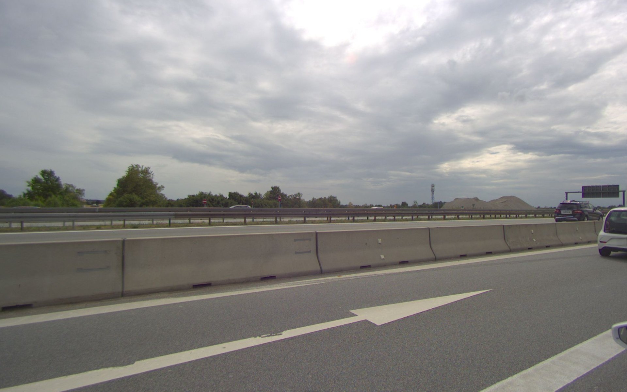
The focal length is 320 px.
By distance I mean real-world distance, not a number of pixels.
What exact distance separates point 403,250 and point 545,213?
901 inches

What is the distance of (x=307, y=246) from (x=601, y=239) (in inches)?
322

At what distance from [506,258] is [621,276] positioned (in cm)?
223

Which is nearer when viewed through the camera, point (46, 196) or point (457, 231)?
point (457, 231)

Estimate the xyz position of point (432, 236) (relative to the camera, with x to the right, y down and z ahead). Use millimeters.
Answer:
(3162, 1002, 8694)

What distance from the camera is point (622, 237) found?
27.3 feet

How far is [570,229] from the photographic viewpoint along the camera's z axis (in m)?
13.0

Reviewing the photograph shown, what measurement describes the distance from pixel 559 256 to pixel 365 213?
48.2 feet

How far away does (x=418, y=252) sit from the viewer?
8116 mm

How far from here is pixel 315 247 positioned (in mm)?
6768

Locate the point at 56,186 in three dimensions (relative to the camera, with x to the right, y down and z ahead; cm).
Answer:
(-6275, -289, 7780)

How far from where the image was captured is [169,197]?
60832mm

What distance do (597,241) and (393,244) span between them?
5.78 meters

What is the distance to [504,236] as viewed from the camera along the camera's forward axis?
10.4 m

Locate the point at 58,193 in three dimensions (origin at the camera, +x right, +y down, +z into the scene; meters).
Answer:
(-60.12, -1.01, 75.26)

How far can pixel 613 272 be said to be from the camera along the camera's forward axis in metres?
6.96

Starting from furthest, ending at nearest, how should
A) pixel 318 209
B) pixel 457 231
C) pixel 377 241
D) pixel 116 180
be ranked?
pixel 116 180 → pixel 318 209 → pixel 457 231 → pixel 377 241

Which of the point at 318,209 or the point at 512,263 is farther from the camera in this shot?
the point at 318,209

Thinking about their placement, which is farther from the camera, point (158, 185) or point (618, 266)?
point (158, 185)

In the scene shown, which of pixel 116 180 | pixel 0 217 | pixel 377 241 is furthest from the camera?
pixel 116 180

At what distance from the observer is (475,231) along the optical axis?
9636 millimetres

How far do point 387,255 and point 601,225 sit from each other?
617cm

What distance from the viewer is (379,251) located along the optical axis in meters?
7.58
